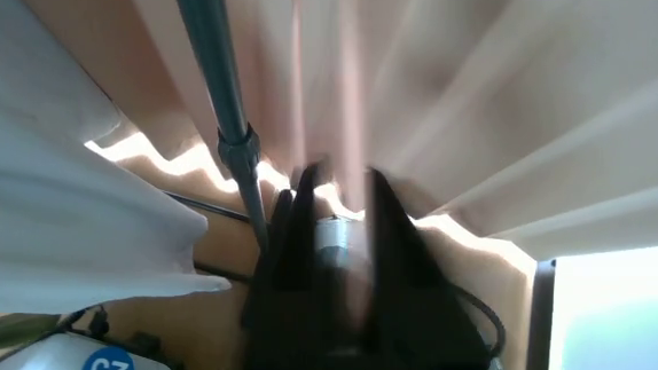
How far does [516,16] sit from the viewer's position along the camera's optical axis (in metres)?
0.38

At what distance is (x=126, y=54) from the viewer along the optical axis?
0.58 meters

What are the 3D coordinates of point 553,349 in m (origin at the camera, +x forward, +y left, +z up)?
(1.009, -0.599, -0.442)

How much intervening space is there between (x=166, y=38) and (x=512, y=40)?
1.306ft

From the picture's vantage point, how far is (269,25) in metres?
0.47

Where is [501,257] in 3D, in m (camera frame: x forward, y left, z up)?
(1.077, -0.491, -0.206)

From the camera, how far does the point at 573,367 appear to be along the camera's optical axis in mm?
935

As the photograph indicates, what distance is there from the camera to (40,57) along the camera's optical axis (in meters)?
0.49

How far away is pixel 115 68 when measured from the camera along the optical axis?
0.61 meters

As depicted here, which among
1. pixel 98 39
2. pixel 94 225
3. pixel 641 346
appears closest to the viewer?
pixel 94 225

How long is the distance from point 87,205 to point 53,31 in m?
0.30

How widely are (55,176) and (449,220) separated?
94.5 centimetres

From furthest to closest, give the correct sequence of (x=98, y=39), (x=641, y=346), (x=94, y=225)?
(x=641, y=346)
(x=98, y=39)
(x=94, y=225)

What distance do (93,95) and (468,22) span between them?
24.06 inches

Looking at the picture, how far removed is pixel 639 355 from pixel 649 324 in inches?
2.76

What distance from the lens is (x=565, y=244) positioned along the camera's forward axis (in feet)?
3.04

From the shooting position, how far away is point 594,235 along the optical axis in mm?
827

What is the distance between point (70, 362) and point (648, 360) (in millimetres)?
1135

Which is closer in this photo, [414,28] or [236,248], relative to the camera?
[414,28]

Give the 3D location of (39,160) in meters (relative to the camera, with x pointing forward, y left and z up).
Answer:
(0.287, 0.230, 0.019)

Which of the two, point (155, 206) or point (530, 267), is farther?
point (530, 267)

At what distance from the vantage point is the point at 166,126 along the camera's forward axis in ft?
2.83

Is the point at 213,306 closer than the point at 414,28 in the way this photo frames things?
No
